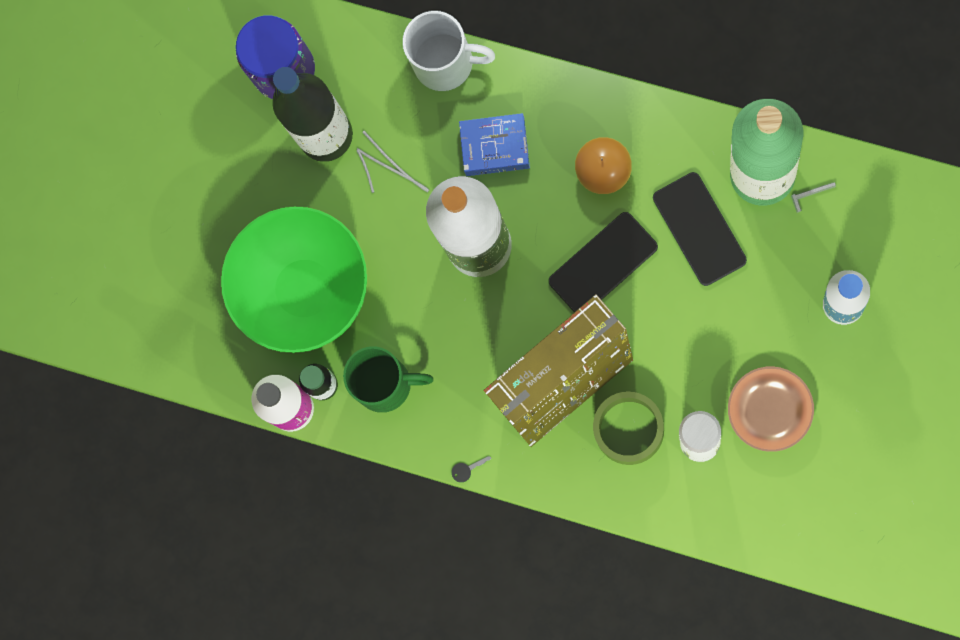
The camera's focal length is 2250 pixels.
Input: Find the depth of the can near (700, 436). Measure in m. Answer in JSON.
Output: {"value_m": 2.84}
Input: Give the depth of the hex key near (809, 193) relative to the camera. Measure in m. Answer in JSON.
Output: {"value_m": 3.00}
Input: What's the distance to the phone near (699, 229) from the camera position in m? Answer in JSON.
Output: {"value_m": 3.00}
